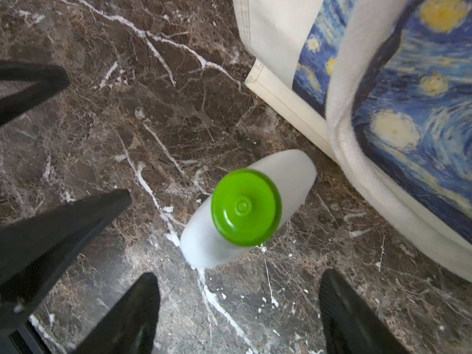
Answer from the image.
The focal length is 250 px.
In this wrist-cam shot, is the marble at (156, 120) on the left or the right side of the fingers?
Confirmed: left.

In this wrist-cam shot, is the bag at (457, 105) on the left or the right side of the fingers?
Confirmed: right.

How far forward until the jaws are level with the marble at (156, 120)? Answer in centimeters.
22.8 cm.

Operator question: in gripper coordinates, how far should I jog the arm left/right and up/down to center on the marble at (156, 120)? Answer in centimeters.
To line the gripper up with the marble at (156, 120) in its own frame, it should move 10.5 cm to the left and 3.0 cm down.

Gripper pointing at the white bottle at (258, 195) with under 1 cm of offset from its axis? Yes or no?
No

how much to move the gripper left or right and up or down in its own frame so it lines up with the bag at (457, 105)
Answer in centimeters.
To center the bag at (457, 105) on the tool axis, the gripper moves 11.1 cm to the right and 4.6 cm up.

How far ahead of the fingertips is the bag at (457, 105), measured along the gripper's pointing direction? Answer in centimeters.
The bag at (457, 105) is 6.0 cm ahead.

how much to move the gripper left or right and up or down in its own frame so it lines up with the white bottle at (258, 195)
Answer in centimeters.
It's 0.6 cm to the right and 3.2 cm up.

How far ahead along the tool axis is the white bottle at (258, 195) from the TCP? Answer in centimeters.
Roughly 0.9 cm ahead of the tips.

